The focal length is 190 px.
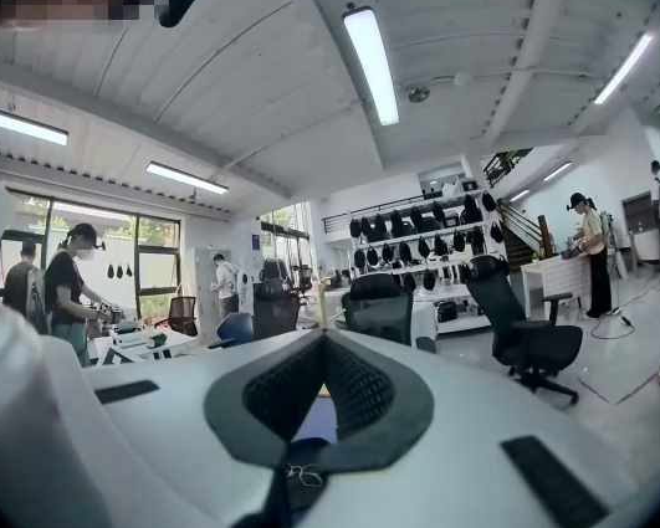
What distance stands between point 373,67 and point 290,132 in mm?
1354

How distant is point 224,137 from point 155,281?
126.52 inches

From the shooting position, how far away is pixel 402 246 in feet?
7.620

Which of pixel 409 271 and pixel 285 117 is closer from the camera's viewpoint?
pixel 285 117

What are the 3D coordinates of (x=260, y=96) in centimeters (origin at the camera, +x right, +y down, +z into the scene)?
(-68.9, -161.5, 133.7)

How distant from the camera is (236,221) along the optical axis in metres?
4.240

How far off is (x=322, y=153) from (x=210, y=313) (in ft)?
12.088

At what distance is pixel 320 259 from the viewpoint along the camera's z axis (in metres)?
5.691

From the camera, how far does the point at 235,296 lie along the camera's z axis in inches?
130.06

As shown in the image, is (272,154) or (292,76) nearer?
(292,76)

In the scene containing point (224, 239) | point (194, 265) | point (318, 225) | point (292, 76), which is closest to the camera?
point (292, 76)

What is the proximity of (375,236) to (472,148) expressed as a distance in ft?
7.489

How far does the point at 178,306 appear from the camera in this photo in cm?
254.5

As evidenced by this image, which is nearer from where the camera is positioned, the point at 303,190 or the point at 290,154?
the point at 290,154

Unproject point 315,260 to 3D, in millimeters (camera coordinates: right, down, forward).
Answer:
(-451, -108, 5645)

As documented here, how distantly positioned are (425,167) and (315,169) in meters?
1.924

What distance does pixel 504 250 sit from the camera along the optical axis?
1968mm

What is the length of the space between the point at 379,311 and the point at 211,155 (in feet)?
8.844

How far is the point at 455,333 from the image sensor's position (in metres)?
2.271

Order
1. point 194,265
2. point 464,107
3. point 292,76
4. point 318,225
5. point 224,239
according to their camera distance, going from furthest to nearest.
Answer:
point 318,225
point 224,239
point 194,265
point 464,107
point 292,76

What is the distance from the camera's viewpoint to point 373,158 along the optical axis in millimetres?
2610

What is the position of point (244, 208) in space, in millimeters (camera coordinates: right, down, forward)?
(-2064, -1306, 4119)

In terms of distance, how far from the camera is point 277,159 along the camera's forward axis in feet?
8.223
